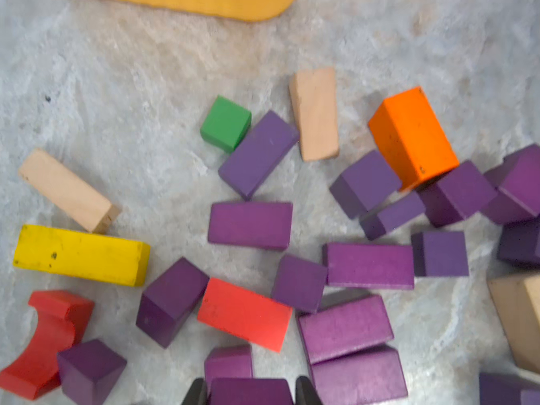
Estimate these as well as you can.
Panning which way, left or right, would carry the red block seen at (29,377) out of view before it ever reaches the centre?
right

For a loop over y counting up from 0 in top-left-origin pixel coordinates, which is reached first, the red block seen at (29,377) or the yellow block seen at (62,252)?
the yellow block

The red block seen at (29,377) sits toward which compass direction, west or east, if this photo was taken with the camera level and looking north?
west

